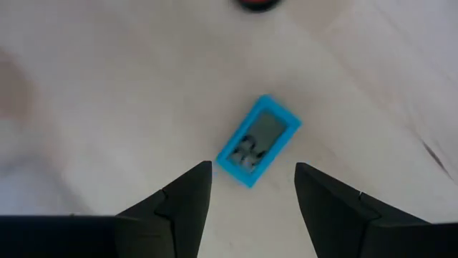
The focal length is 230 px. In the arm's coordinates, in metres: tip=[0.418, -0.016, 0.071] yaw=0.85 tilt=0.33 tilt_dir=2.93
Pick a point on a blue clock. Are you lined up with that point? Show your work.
Blue clock: at (258, 140)
Where the gripper would land: (258, 151)
Offset right in the image ≈ 0.000 m
Offset up in the image ≈ 0.008 m
Image right, in the arm's axes = (cos(yaw), sin(yaw)) = (cos(0.85), sin(0.85)) = (0.660, 0.751)
Image up, in the arm's axes = (-sin(yaw), cos(yaw)) = (-0.751, 0.660)
Move = offset right * image right + offset up * image up = 0.000 * (0.660, 0.751) + 0.008 * (-0.751, 0.660) = (-0.006, 0.005) m
New position = tip + move = (0.418, -0.016) + (-0.006, 0.005) = (0.412, -0.011) m
Length of the move = sqrt((-0.006)^2 + 0.005^2) = 0.008 m
Lined up (within 0.02 m)? 0.008 < 0.02, so yes
